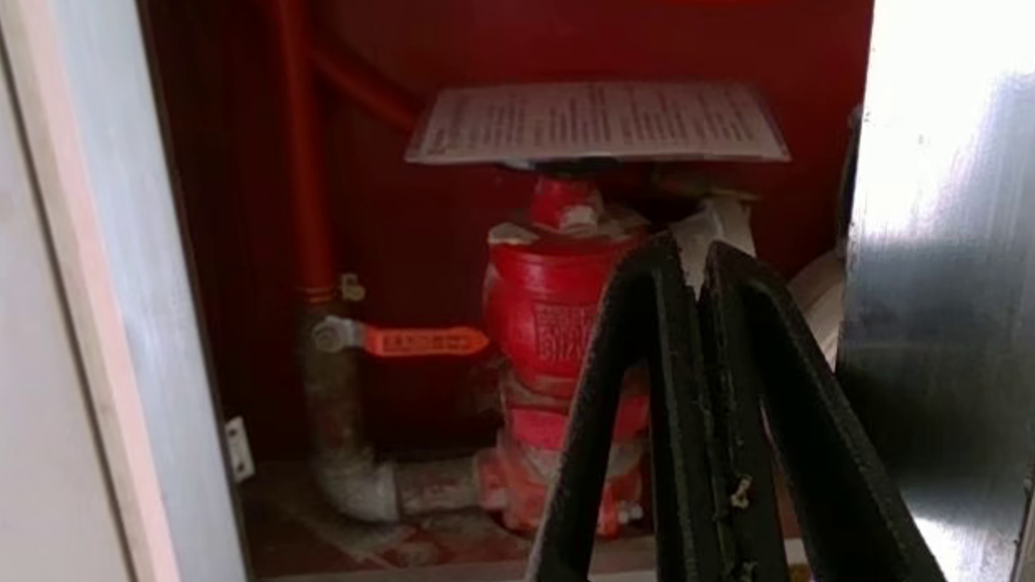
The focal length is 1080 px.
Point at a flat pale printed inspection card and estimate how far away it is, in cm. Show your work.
Pixel: (599, 120)
Edges: (417, 130), (773, 119)
Span in pixels = sqrt((773 - 417)^2 + (130 - 119)^2) = 356 px
Real span ≈ 19.7 cm
Depth = focal length * real span / span in pixels = 1080 * 19.7 / 356 = 59.8 cm
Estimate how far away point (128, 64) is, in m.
0.49
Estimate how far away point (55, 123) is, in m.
0.71
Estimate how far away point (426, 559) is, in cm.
70.3
